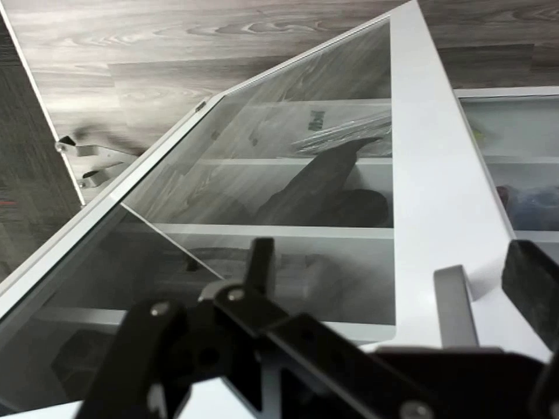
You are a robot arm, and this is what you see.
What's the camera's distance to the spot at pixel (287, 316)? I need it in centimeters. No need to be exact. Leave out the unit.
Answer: 10
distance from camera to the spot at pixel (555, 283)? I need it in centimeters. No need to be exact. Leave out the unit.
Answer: 12
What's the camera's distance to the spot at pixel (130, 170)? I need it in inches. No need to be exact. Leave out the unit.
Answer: 35
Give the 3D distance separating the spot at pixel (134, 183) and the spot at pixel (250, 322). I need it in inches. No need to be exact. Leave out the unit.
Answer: 31
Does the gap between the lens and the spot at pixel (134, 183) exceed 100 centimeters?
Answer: No
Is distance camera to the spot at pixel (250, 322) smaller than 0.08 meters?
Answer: No
